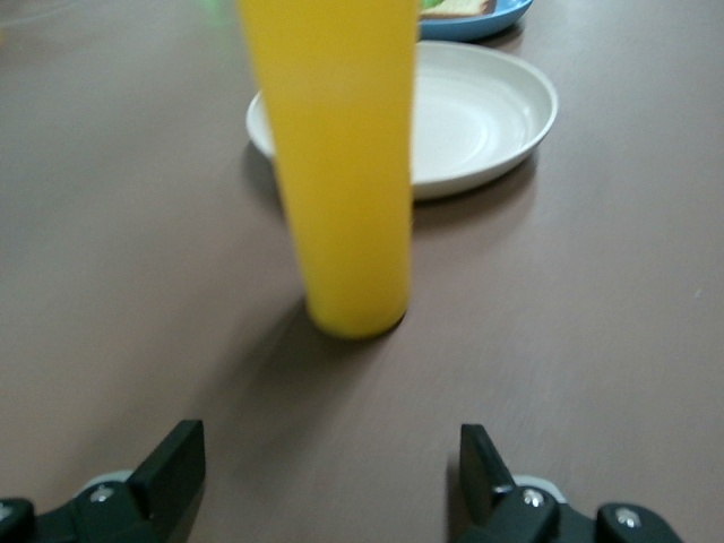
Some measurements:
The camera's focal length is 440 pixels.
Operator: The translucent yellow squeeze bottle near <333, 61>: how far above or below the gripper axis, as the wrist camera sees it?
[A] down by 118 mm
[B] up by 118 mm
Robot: [B] up by 118 mm
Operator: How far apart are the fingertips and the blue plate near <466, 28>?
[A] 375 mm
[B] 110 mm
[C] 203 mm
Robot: [A] 375 mm
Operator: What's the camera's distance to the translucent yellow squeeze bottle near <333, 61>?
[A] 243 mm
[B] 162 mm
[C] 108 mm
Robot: [C] 108 mm
